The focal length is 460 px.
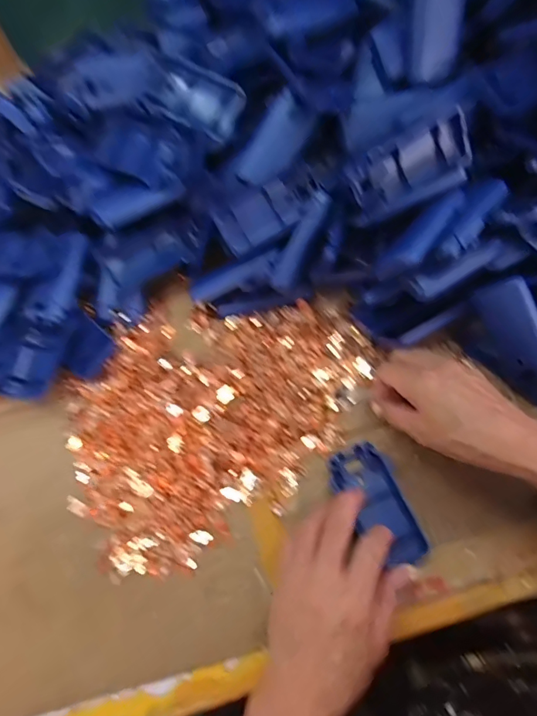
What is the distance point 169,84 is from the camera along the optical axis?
1.345 feet

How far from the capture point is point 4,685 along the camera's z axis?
33.5 cm

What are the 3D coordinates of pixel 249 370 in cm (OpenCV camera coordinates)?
(-1.7, 1.1, 40.8)

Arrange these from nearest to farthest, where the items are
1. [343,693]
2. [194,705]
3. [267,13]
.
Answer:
[343,693], [194,705], [267,13]

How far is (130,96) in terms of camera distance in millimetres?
404

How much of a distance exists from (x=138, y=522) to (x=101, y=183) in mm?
296

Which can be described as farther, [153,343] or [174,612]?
[153,343]

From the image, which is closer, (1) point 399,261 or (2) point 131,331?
(1) point 399,261

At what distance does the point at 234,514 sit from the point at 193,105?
0.358 meters

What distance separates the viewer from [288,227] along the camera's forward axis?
39.3 cm

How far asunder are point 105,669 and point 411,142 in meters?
0.474

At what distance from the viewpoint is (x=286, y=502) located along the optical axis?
36.8cm

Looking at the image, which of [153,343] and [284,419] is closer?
[284,419]

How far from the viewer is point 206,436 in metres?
0.377

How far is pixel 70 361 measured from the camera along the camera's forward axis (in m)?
0.416

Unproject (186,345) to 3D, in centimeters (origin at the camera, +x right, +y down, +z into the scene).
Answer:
(-7.7, -1.1, 42.9)

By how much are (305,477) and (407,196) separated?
24.9 cm

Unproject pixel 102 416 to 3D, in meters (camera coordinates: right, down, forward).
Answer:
(-0.147, 0.051, 0.402)

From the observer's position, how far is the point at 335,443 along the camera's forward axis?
387 mm

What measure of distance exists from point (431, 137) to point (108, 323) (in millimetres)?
325

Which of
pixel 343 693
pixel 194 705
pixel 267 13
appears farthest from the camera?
pixel 267 13

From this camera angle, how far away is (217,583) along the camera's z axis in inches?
13.71

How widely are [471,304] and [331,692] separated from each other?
312mm
